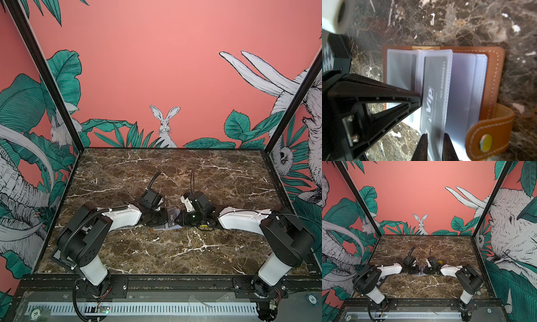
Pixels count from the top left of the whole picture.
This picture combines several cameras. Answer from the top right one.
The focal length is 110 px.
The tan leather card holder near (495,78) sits 0.07 metres from the gripper's fingertips.
